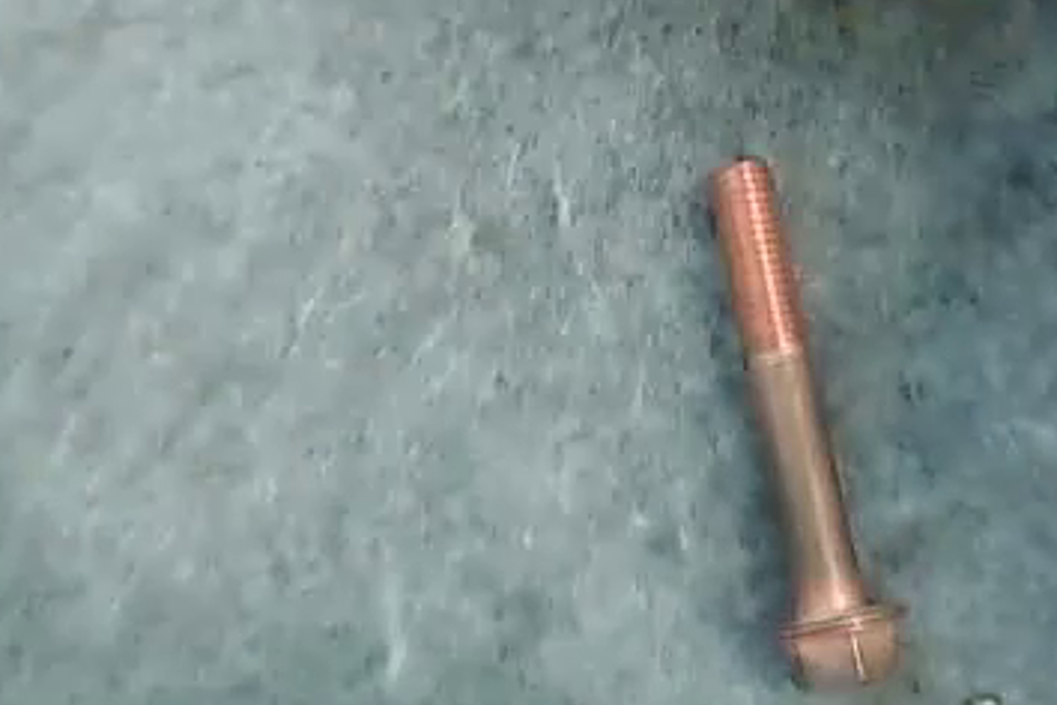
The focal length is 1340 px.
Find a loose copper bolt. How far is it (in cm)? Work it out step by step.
Pixel: (798, 440)
Opposite edges: (746, 158), (851, 685)
Span in the image = sqrt((851 - 746)**2 + (685 - 158)**2) = 537 px
Physical span ~ 7.6 cm
Depth = focal length * physical span / span in the image = 1340 * 7.6 / 537 = 19.0 cm
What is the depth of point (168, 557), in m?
0.212
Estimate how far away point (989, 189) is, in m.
0.191
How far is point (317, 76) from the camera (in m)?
0.208
